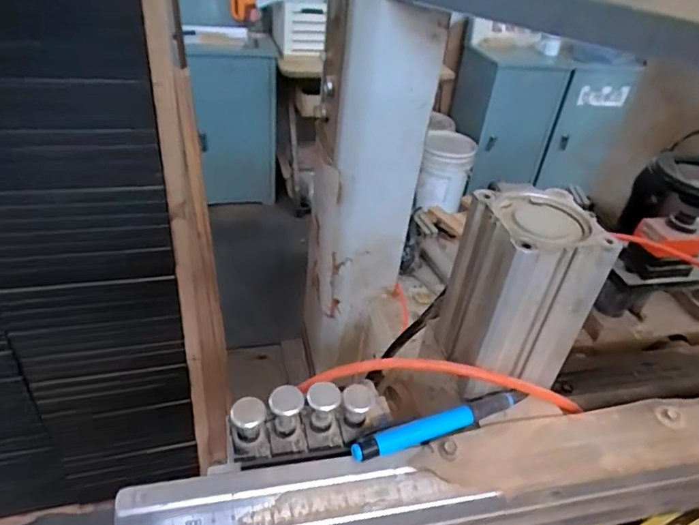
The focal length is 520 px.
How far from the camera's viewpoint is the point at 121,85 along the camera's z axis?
45.3 centimetres

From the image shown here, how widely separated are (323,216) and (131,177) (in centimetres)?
49.7

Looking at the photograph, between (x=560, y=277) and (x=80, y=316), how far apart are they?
20.63 inches

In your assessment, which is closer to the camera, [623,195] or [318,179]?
[318,179]

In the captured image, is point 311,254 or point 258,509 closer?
point 258,509

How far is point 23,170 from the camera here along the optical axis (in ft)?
1.531

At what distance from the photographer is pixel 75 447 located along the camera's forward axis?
728 mm

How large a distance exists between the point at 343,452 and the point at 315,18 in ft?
9.066

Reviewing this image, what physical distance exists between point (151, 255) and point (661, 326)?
0.676 meters

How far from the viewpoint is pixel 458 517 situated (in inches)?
11.89

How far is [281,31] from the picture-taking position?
2.676m

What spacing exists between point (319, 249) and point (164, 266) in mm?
445

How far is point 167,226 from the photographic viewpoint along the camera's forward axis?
21.58 inches

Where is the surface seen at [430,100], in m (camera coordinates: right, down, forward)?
(0.118, -0.237, 0.758)

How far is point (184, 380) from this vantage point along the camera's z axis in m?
0.702

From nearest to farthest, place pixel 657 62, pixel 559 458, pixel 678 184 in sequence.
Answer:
pixel 559 458 < pixel 678 184 < pixel 657 62

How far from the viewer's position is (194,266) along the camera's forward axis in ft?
1.967

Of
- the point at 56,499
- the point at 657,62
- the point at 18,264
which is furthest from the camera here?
the point at 657,62

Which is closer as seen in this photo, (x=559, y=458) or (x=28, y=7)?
(x=559, y=458)

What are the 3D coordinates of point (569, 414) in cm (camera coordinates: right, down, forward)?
(14.0, 9.6, 32.8)

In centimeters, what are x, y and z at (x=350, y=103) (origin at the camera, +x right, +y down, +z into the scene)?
(0.1, -23.0, 74.6)

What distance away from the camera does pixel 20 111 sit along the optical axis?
44.0 centimetres

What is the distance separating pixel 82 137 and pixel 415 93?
44.4cm
